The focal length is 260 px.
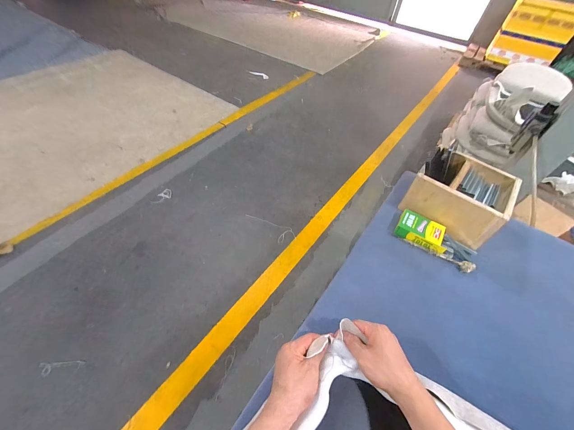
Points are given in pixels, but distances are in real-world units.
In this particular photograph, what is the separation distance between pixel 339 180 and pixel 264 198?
1.910 feet

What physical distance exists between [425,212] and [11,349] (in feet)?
5.86

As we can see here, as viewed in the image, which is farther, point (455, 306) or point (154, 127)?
point (154, 127)

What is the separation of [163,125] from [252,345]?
195.2 cm

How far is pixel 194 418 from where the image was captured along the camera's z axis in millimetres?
1019

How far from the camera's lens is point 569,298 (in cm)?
62.5

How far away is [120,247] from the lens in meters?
1.47

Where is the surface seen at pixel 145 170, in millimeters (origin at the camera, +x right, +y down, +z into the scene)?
(-1033, -327, 1866)

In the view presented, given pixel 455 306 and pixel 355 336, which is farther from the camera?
pixel 455 306

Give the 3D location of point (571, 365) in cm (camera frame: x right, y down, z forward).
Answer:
(57.3, 30.4, 51.7)

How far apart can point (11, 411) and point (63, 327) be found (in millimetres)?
319

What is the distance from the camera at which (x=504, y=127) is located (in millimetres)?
1584

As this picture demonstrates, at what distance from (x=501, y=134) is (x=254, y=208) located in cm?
161.6

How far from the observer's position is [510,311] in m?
0.58

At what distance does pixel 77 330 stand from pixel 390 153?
91.17 inches

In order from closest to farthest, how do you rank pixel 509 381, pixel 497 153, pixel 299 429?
pixel 299 429 → pixel 509 381 → pixel 497 153

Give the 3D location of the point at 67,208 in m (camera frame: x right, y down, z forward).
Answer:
(-1.386, -0.038, 1.619)

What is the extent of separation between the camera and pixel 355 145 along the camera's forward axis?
2404 millimetres

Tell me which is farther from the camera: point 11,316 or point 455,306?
point 11,316

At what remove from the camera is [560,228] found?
1.38m

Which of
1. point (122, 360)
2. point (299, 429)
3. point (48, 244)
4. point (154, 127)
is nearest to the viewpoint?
point (299, 429)

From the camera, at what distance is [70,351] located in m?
1.14

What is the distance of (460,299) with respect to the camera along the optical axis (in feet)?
1.93
